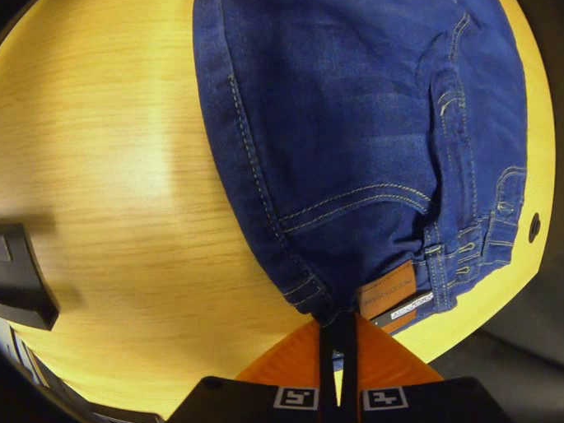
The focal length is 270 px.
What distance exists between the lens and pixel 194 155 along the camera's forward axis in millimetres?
105

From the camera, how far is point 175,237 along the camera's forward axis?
0.109 meters

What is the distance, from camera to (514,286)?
0.909 ft

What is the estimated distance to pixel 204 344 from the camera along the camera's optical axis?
0.123 m

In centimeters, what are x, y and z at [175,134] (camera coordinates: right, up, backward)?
(-4.6, 3.5, -10.0)

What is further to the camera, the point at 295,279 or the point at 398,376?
the point at 295,279

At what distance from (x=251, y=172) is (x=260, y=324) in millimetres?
90

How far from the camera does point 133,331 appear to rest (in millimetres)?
109

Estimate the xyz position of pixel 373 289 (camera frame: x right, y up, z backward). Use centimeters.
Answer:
(5.0, -5.1, -13.6)

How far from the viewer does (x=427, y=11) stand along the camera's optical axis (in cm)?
11.2

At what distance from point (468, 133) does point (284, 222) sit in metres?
0.154

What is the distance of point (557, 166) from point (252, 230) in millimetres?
538

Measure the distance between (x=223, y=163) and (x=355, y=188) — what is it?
0.206 feet

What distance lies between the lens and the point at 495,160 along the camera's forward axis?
6.84 inches

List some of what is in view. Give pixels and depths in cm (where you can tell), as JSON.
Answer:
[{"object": "waist", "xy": [382, 285], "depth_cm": 13.8}, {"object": "dark bracket", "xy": [7, 272]}]

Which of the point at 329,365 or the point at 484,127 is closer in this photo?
the point at 329,365

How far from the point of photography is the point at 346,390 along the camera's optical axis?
6.6 cm

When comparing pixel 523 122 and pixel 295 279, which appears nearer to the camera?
pixel 295 279
